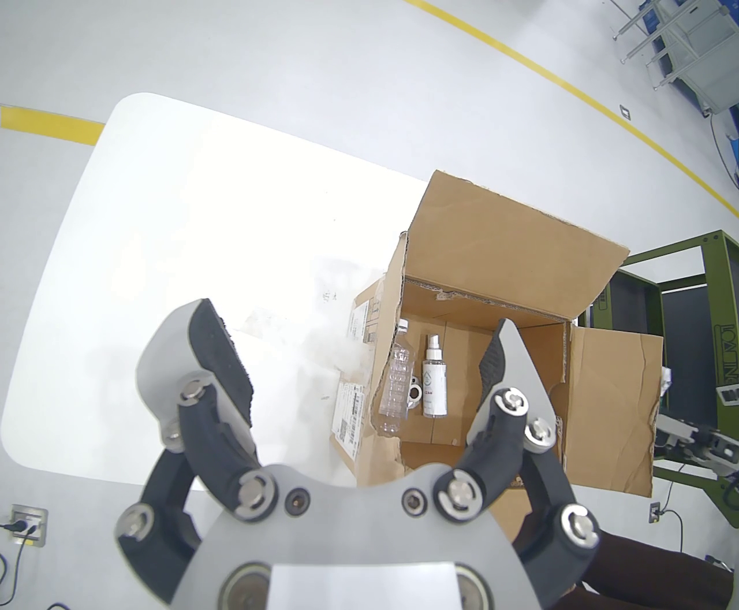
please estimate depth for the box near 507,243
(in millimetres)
319
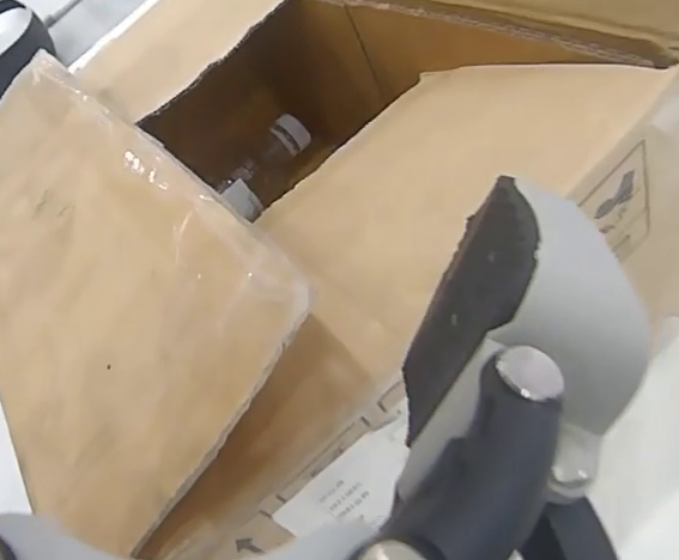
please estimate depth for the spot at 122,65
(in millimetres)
332
